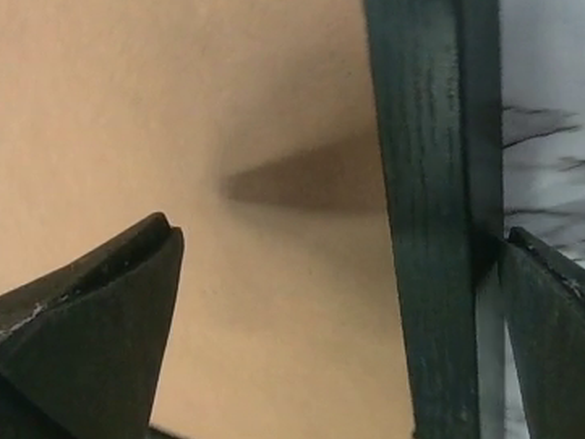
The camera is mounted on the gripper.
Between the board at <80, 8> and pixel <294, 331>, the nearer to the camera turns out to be the board at <80, 8>.
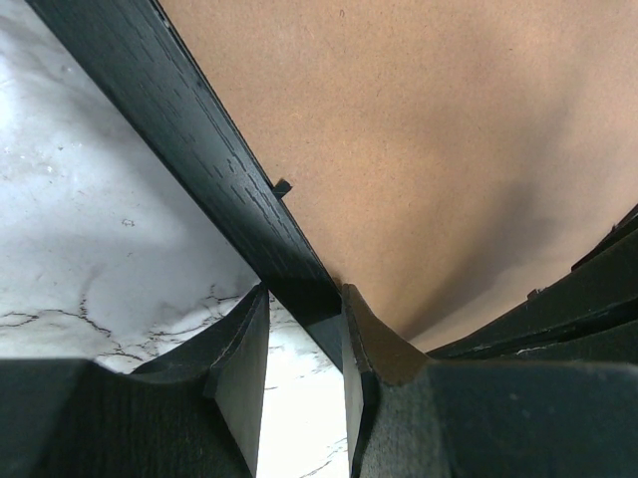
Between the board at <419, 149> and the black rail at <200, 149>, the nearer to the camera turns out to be the black rail.
